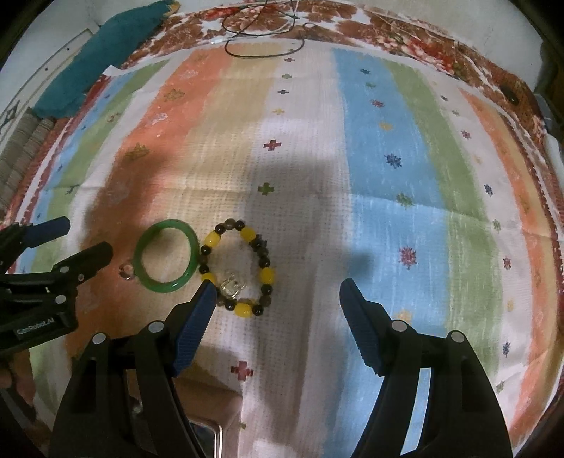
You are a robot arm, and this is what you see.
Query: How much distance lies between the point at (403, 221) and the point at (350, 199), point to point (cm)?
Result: The distance is about 6.0 centimetres.
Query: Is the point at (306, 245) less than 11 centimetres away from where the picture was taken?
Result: Nope.
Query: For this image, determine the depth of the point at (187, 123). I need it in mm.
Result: The camera is 254 millimetres from the point at (187, 123).
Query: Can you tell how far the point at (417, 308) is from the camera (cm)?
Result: The depth is 16.3 centimetres.
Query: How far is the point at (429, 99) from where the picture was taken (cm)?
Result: It's roughly 28.1 centimetres from the lens.
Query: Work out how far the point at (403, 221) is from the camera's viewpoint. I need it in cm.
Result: 19.2 centimetres from the camera.
